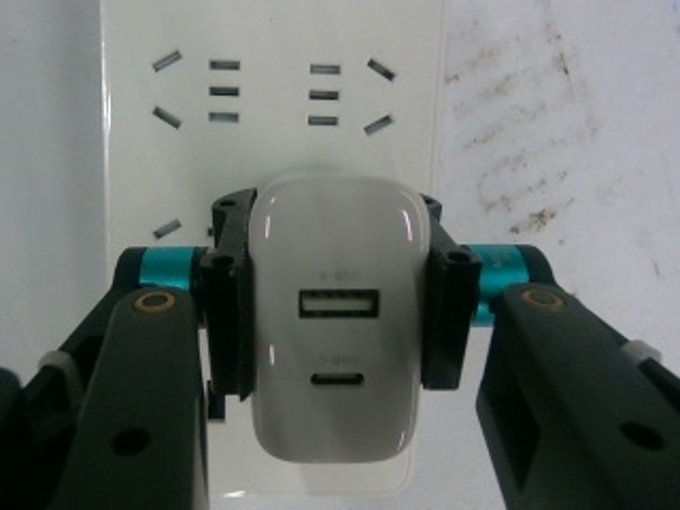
From the camera's view, the space between the white charger and the socket rows lies on which side of the socket rows, left or right?
Options: right | left

right

To reach the socket rows from the image centre, should the gripper move towards or away from the image's left edge?
Options: away from | towards

towards

